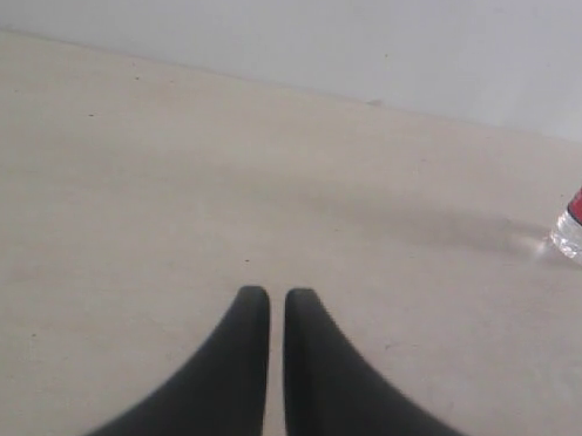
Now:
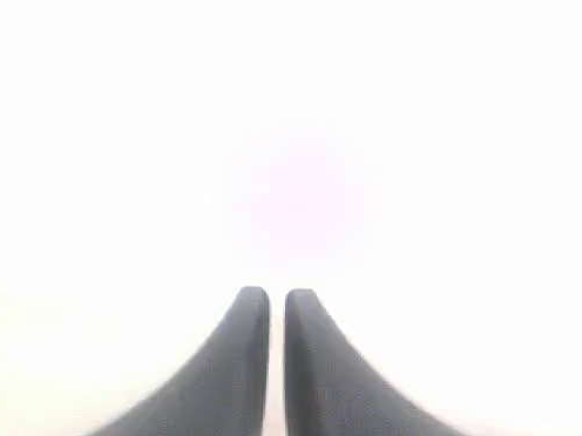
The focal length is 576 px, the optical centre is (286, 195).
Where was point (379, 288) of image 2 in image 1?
[330, 55]
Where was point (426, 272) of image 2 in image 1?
[385, 41]
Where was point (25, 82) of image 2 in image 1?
out of view
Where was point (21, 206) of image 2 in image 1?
out of view
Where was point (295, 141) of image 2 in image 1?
out of view
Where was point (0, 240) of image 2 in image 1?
out of view
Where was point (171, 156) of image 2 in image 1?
out of view
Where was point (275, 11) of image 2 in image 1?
out of view
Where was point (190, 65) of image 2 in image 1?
out of view
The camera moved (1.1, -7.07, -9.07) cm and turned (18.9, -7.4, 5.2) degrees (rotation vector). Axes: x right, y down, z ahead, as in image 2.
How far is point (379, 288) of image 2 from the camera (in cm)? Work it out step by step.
Same point in image 1: (330, 55)
Lens distortion: small
With the camera's turn undone = (330, 55) rotated by (-18.9, 7.4, -5.2) degrees = (400, 240)
Disparity in y = 240 − 288 = -48 px
Pixels from centre = 240 − 195 = 45 px
Depth = (focal length × move down − pixels from centre × move ahead) / disparity = (576 × (-7.07) − 45 × (-9.07)) / (-48) = (-4072.32 − (-408.15)) / (-48) = -3664.17 / (-48) = 76.3 cm
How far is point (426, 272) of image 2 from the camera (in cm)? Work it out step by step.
Same point in image 1: (385, 41)
Lens distortion: small
With the camera's turn undone = (385, 41) rotated by (-18.9, 7.4, -5.2) degrees = (454, 221)
Disparity in y = 221 − 272 = -51 px
Pixels from centre = 221 − 195 = 26 px
Depth = (focal length × move down − pixels from centre × move ahead) / disparity = (576 × (-7.07) − 26 × (-9.07)) / (-51) = (-4072.32 − (-235.82)) / (-51) = -3836.5 / (-51) = 75.2 cm
